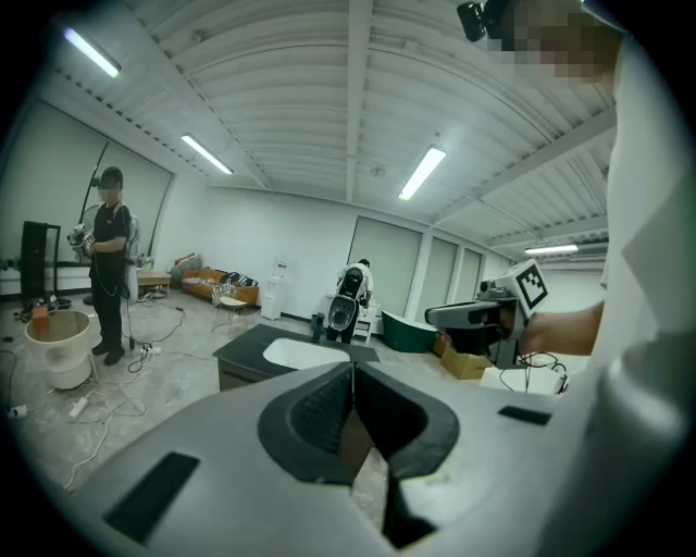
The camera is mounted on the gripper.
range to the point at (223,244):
3.27 metres.
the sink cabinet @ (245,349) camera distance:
0.67 metres.
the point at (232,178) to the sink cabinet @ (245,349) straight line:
4.51 metres.
